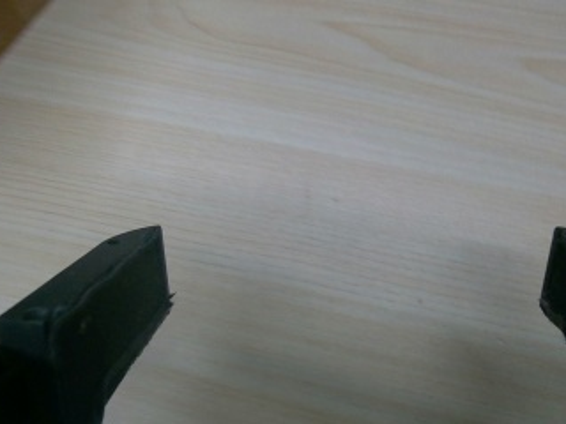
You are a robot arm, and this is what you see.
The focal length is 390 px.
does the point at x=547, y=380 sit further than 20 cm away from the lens No.
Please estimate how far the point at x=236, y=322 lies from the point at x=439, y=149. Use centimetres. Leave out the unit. 9.2
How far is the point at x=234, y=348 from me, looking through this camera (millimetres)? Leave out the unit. 110
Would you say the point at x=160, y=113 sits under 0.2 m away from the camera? Yes.
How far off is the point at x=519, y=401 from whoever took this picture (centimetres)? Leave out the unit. 9.8
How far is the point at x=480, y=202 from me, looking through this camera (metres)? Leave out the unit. 0.125
